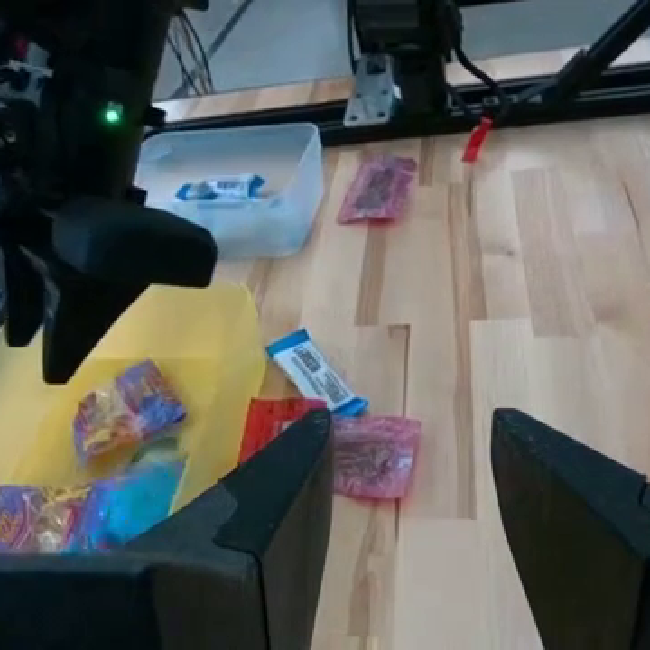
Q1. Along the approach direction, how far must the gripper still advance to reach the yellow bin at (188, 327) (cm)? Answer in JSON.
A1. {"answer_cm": 31.2}

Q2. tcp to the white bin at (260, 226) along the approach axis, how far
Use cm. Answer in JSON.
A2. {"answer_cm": 40.9}

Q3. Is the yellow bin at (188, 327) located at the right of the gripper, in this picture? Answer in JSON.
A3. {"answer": false}

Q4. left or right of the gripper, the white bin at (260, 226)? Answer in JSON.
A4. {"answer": "left"}

